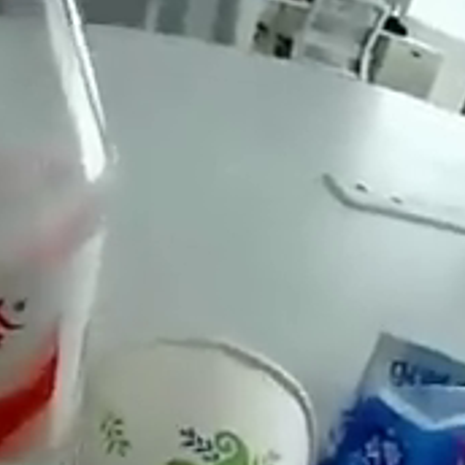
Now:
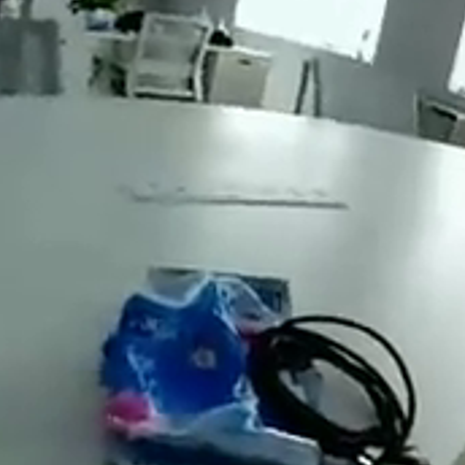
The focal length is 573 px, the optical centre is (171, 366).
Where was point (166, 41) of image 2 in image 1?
[339, 17]
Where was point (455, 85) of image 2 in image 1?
out of view
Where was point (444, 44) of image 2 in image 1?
out of view
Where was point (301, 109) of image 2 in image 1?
out of view
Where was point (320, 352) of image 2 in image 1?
out of view
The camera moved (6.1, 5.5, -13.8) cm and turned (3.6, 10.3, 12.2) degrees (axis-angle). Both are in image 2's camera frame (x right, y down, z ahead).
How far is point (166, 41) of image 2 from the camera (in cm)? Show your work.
Match in image 1: (339, 17)
Lens distortion: too large to triangulate
Depth by eye ≈ 307.2 cm
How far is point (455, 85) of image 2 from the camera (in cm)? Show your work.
Match in image 1: out of view, so can't triangulate
Depth by eye ≈ 255.5 cm
